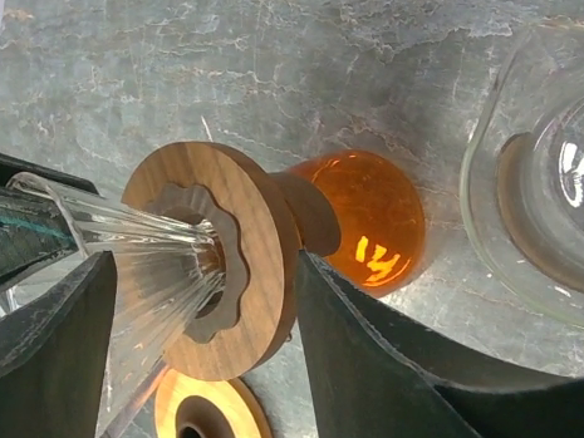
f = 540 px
point <33, 422> depth from viewpoint:
0.08 m
point <460, 152> distance from viewpoint:
0.30 m
point <240, 146> distance from lens:
0.38 m
